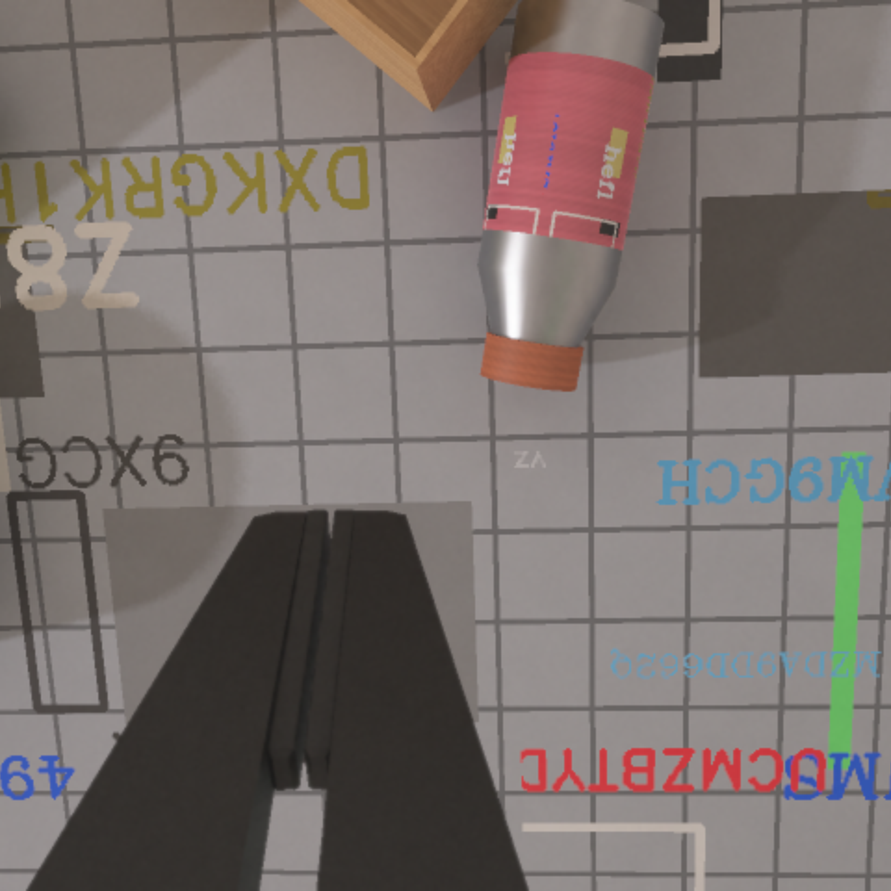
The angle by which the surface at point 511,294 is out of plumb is 52 deg.
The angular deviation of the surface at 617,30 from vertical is 71 deg.
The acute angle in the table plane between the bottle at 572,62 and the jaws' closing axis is 81 deg.
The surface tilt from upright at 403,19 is 90 deg.
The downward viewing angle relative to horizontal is 79 deg.
